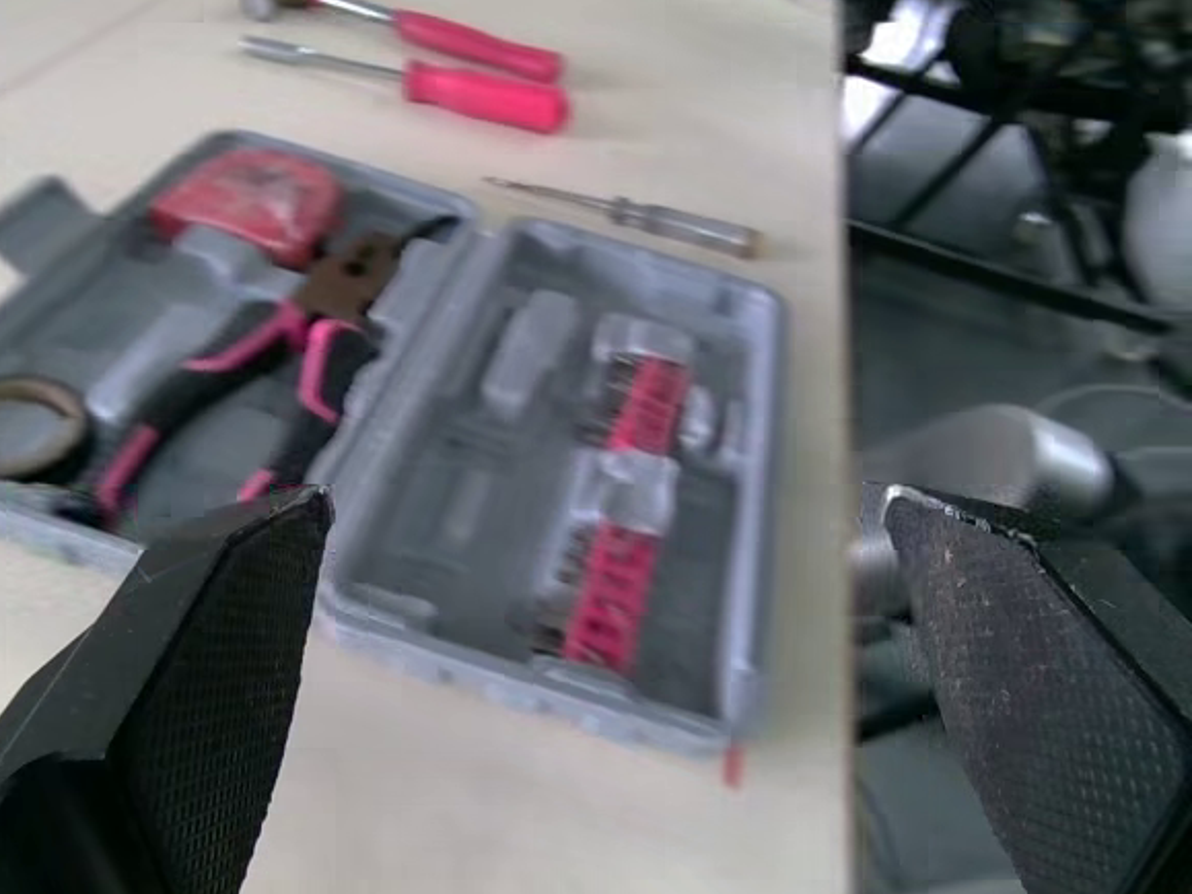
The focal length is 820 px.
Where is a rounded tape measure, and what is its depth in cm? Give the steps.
Position in the image: (258, 198)
Edge pixels: (174, 183), (337, 221)
Size in the image = sqrt((337 - 174)**2 + (221 - 183)**2) = 167 px
Real size ~ 6.2 cm
Depth = focal length * real size / size in the image = 820 * 6.2 / 167 = 30.4 cm
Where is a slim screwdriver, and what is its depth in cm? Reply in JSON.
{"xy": [472, 93], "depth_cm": 41.5}
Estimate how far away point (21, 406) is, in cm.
23.5
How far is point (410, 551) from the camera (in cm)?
22.9
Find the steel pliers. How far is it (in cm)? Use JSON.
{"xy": [322, 361], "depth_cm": 26.0}
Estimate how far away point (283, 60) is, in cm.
42.1
